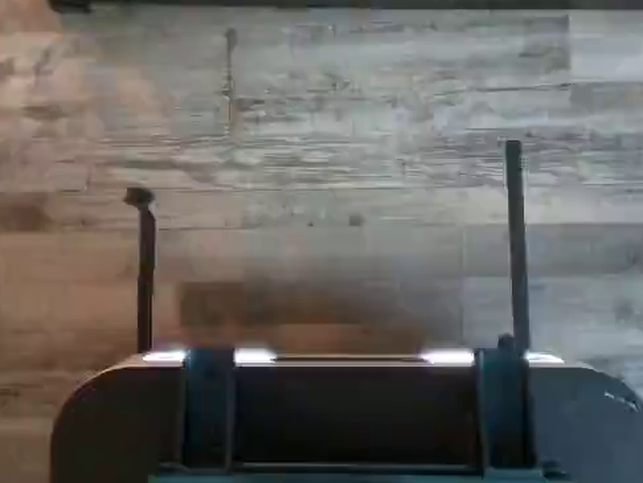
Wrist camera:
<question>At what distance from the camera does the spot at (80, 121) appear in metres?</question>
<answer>Approximately 1.008 meters.</answer>
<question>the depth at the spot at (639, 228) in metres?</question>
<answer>About 0.979 meters.</answer>
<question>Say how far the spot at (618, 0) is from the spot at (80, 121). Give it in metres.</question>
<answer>Around 0.670 meters, point to point.</answer>
